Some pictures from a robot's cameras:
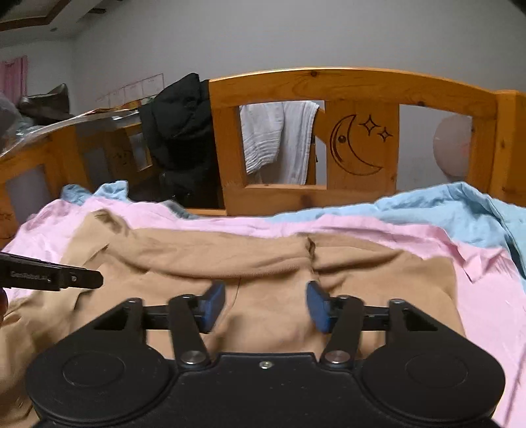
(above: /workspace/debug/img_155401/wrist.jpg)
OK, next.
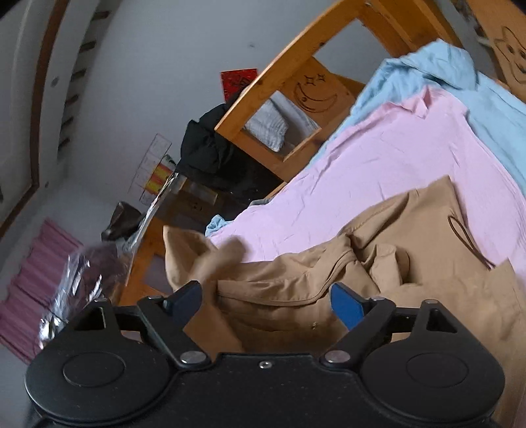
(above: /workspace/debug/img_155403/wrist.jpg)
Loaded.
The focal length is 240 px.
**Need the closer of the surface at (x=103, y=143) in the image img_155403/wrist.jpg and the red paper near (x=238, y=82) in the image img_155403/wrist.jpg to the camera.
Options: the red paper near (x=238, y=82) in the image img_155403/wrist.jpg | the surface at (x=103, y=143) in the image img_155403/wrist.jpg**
the red paper near (x=238, y=82) in the image img_155403/wrist.jpg

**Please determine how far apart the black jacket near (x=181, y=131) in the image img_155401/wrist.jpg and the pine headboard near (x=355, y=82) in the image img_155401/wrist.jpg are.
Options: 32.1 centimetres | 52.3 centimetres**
52.3 centimetres

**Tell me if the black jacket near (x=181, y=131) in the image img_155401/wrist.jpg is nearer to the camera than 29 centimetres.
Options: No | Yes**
No

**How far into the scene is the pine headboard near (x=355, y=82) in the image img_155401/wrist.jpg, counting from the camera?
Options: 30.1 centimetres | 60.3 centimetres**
30.1 centimetres

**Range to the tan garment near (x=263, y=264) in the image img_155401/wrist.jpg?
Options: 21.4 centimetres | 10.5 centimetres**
21.4 centimetres

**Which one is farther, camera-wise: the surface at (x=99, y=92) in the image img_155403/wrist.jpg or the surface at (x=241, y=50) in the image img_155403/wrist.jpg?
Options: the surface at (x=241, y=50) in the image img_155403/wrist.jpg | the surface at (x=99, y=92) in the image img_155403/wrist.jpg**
the surface at (x=99, y=92) in the image img_155403/wrist.jpg

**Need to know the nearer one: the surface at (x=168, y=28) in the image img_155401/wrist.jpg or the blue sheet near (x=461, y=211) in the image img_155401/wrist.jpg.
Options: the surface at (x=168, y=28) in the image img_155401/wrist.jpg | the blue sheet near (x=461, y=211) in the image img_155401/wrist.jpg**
the blue sheet near (x=461, y=211) in the image img_155401/wrist.jpg

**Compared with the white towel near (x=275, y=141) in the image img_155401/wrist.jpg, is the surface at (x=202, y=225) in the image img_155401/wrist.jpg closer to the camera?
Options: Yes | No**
Yes

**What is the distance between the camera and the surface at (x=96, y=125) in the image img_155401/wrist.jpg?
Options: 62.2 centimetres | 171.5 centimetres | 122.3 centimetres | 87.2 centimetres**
62.2 centimetres

